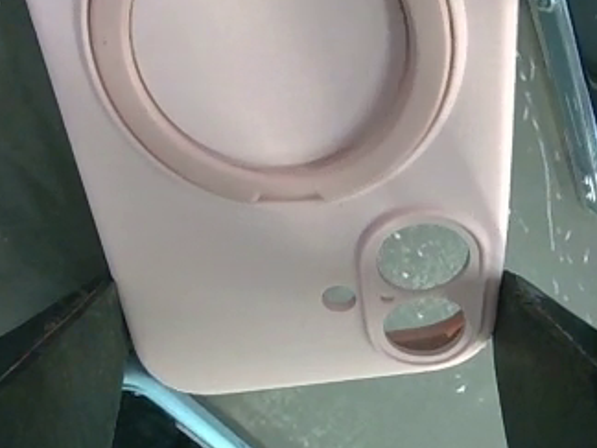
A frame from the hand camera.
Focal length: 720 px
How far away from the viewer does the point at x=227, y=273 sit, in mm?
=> 136 mm.
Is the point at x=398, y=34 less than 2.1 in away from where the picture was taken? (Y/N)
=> N.
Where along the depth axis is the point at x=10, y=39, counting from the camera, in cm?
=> 12.6 cm.
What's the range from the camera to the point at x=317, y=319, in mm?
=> 143 mm.
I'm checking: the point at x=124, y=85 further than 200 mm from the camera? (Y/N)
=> N.
